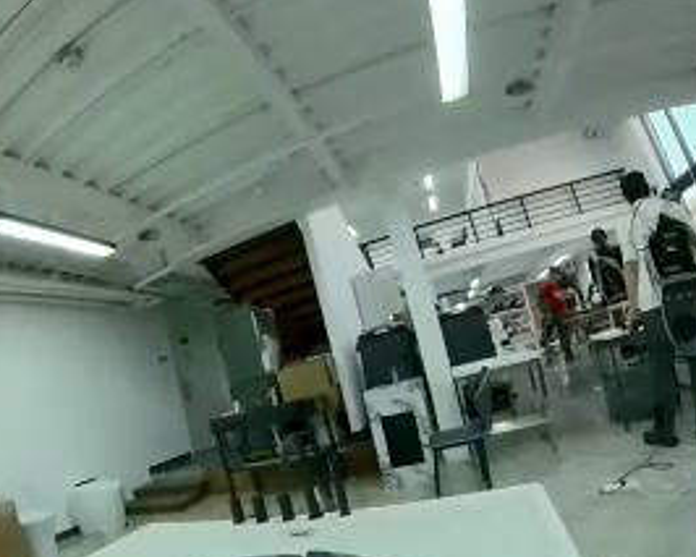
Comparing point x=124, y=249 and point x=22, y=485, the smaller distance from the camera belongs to point x=22, y=485.
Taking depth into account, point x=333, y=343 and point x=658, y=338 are 266 cm apart.
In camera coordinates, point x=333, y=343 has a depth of 373 cm.
